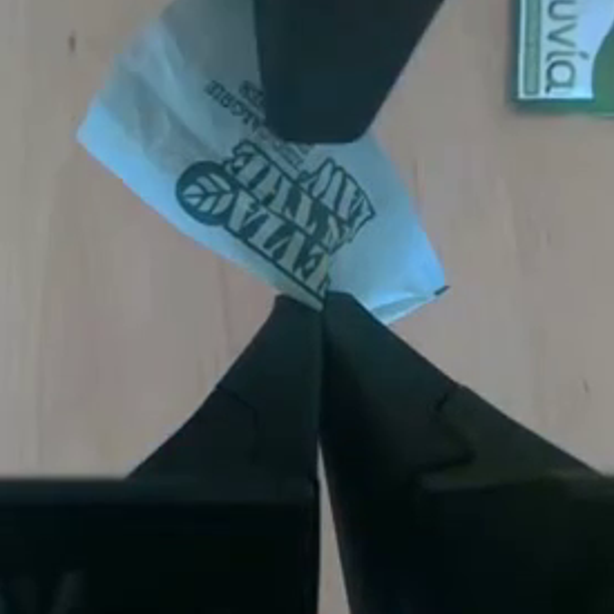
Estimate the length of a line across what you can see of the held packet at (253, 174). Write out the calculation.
Physical size ≈ 4.6 cm
Edges: (145, 31), (342, 291)
Size in the image = √((342 - 145)² + (291 - 31)²) = 326 px
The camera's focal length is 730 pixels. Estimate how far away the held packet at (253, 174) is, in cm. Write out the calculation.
Depth = focal length × physical size / size in the image = 730 × 4.6 / 326 = 10.3 cm
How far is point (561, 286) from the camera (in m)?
0.22
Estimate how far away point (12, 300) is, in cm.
25.6
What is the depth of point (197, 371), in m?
0.24
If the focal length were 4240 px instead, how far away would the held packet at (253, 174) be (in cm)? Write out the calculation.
Depth = focal length × physical size / size in the image = 4240 × 4.6 / 326 = 59.8 cm
